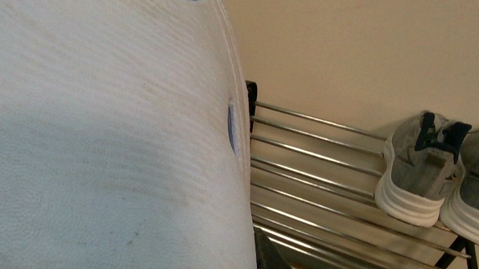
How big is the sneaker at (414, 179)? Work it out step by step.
True size ≈ 14.7 cm
Edges: (401, 219), (436, 114)
Size in pixels = √((436 − 401)² + (219 − 114)²) = 111 px
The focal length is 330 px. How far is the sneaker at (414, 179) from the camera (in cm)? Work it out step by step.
Depth = focal length × true size ÷ size in pixels = 330 × 14.7 ÷ 111 = 43.7 cm
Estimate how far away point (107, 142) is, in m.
0.068
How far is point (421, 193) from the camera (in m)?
0.425
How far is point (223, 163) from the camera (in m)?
0.076
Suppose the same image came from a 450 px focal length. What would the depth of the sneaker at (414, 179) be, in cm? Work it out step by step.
Depth = focal length × true size ÷ size in pixels = 450 × 14.7 ÷ 111 = 59.6 cm
